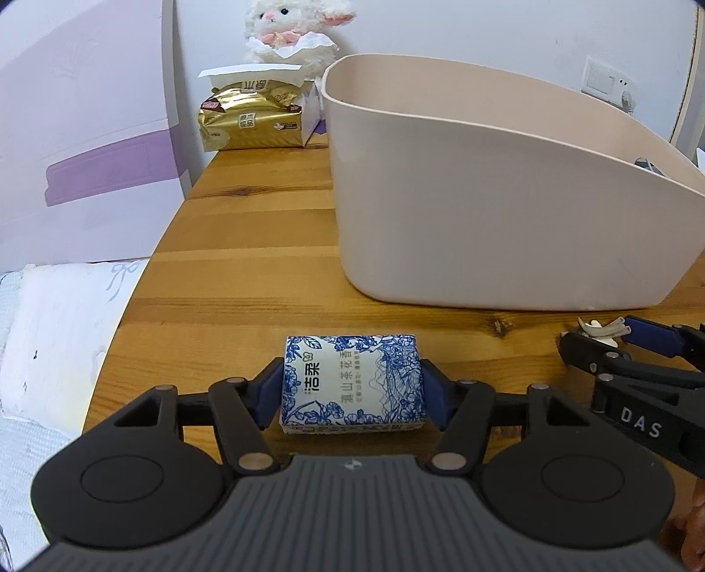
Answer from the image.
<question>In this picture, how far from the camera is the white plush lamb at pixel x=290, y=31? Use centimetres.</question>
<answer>34.1 cm, roughly.</answer>
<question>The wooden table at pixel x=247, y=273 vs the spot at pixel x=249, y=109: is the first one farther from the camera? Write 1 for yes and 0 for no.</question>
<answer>0</answer>
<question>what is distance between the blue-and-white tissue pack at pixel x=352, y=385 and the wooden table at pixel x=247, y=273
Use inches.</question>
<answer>Around 4.8 in, point to point.</answer>
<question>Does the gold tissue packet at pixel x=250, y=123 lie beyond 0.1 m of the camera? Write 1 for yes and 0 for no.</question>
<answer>1</answer>
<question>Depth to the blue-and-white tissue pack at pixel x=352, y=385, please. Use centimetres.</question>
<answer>Its depth is about 13.3 cm.</answer>
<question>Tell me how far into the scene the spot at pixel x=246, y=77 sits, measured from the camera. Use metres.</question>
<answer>Looks like 0.312 m.</answer>
